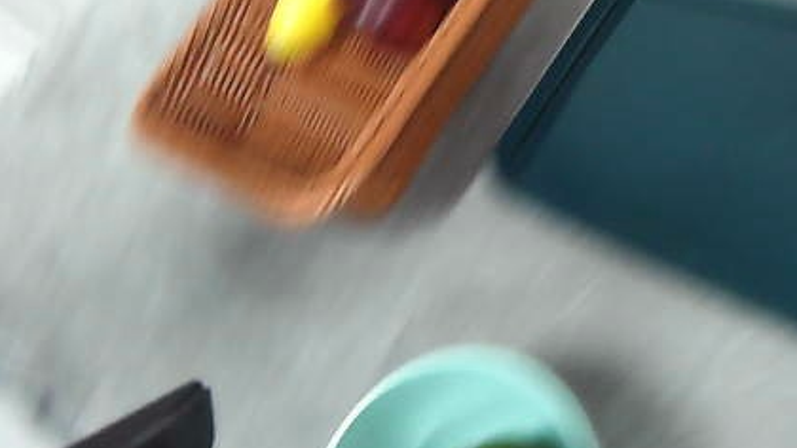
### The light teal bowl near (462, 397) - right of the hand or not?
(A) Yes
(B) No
(B) No

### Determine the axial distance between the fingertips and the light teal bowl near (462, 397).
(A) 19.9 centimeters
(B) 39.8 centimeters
(A) 19.9 centimeters

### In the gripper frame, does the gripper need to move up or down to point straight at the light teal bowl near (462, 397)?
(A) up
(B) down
(B) down

